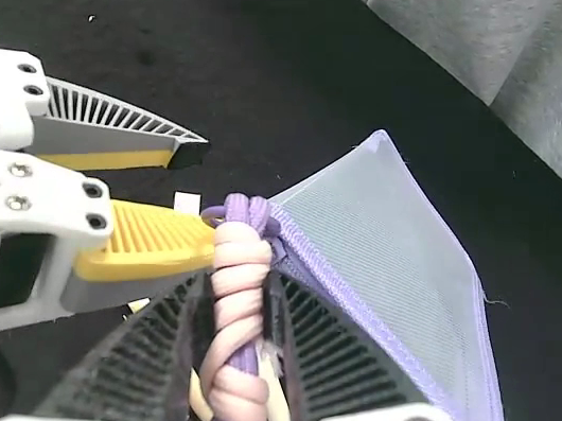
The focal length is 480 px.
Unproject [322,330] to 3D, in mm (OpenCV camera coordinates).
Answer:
(9, 25, 102)

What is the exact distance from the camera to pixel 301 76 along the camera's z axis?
1.297 ft

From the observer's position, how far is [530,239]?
1.242ft

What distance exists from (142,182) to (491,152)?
11.48 inches

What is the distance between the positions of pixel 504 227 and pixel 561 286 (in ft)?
0.189

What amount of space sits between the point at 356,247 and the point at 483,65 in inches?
11.60

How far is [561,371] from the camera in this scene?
0.328m

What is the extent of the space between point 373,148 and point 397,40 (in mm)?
142

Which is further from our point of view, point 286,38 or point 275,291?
point 286,38

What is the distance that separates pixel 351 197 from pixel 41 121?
224 millimetres

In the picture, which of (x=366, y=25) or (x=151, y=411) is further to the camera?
(x=366, y=25)

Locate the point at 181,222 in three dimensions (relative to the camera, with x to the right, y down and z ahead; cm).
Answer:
(-3.0, 0.4, 14.6)

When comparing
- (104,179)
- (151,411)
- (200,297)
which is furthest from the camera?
(104,179)

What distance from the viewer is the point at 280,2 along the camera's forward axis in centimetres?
43.3

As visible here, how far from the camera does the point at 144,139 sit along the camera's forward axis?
176 mm

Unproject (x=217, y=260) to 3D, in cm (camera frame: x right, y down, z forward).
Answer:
(-1.7, 1.4, 13.2)

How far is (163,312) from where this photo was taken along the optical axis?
4.26 inches

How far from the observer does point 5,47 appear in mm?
321

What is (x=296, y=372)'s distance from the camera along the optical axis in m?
0.092

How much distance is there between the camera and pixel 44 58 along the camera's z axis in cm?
32.7

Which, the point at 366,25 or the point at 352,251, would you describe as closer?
the point at 352,251

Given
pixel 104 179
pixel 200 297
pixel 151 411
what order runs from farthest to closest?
pixel 104 179 → pixel 200 297 → pixel 151 411
